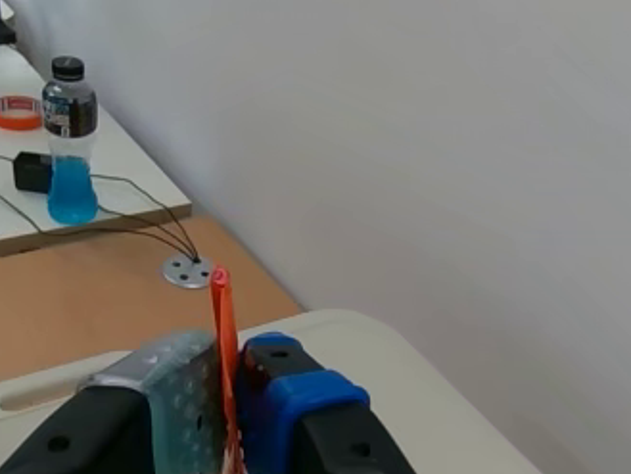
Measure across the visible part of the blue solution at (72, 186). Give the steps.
True size ≈ 9.1 cm
Edge pixels: (72, 156), (72, 223)
Size in pixels = 223 - 156 = 67 px
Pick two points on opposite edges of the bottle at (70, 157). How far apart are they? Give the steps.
True size ≈ 22.1 cm
Edge pixels: (70, 58), (70, 223)
Size in pixels = 223 - 58 = 165 px
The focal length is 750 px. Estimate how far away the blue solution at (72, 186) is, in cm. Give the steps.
Depth = focal length · true size / size in pixels = 750 · 9.1 / 67 = 101.9 cm
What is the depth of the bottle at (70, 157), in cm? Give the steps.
Depth = focal length · true size / size in pixels = 750 · 22.1 / 165 = 100.5 cm
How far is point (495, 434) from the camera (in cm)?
57.7
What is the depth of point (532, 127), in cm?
65.2
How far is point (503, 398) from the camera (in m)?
0.766
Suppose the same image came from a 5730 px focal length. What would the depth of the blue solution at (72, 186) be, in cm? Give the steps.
Depth = focal length · true size / size in pixels = 5730 · 9.1 / 67 = 778.3 cm
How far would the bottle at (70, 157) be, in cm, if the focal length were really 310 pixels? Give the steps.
Depth = focal length · true size / size in pixels = 310 · 22.1 / 165 = 41.5 cm
